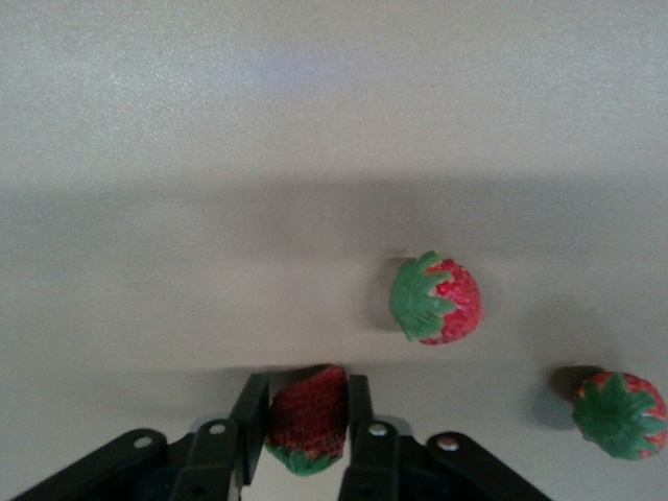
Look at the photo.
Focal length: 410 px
<question>What distance is there between the surface at (152, 398) and the surface at (227, 481)?
(1) 0.038 metres
(2) 0.060 metres
(3) 0.092 metres
(4) 0.025 metres</question>
<answer>3</answer>
<question>Out of the surface at (12, 326) and the surface at (227, 481), which is closer in?
(1) the surface at (12, 326)
(2) the surface at (227, 481)</question>
<answer>2</answer>
<question>Along the viewing direction, how far away is the surface at (495, 485)?
(1) 0.093 metres
(2) 0.964 metres
(3) 0.203 metres
(4) 0.442 metres</question>
<answer>1</answer>
<question>which is deeper the surface at (72, 368) or the surface at (92, 109)
(1) the surface at (92, 109)
(2) the surface at (72, 368)</question>
<answer>2</answer>
<question>How far into the scene is the surface at (152, 398), counting from the camera?
(1) 0.164 metres
(2) 0.038 metres
(3) 0.101 metres
(4) 0.062 metres</question>
<answer>1</answer>
<question>How far does the surface at (12, 326) sit from the surface at (92, 109)?
(1) 0.055 metres
(2) 0.090 metres
(3) 0.034 metres
(4) 0.021 metres</question>
<answer>2</answer>
<question>How far off is the surface at (247, 257) from whoever took this picture?
(1) 0.150 metres
(2) 0.462 metres
(3) 0.085 metres
(4) 0.263 metres</question>
<answer>1</answer>
